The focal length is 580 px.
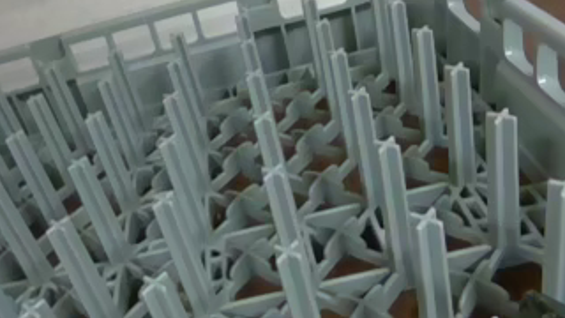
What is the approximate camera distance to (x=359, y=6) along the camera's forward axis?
1.626ft

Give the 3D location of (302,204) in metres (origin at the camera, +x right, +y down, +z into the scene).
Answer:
(0.012, 0.028, 0.366)

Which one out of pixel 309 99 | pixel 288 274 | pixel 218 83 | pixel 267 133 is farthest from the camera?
pixel 218 83

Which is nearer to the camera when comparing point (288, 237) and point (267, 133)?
point (288, 237)

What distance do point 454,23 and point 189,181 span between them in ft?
0.755

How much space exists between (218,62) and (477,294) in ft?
0.995

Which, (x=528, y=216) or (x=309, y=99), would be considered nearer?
(x=528, y=216)

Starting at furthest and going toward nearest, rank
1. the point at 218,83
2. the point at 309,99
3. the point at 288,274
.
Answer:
the point at 218,83 → the point at 309,99 → the point at 288,274

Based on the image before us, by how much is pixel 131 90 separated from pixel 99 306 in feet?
0.792

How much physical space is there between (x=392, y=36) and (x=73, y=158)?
0.900 ft

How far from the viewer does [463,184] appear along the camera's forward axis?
34.3 centimetres

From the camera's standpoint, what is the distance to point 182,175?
36.1 centimetres

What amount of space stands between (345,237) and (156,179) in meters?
0.153

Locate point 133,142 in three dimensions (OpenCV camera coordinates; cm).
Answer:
(-11.9, -1.3, 44.8)

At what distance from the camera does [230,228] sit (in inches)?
13.92

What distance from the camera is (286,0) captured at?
511mm

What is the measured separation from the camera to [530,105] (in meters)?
0.338

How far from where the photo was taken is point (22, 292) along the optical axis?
345 mm

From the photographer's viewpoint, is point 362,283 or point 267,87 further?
point 267,87

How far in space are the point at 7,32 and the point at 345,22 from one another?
352 mm

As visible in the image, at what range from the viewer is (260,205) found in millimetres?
365

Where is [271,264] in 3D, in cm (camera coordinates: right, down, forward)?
(-0.7, 5.8, 32.1)

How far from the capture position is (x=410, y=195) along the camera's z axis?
346 mm
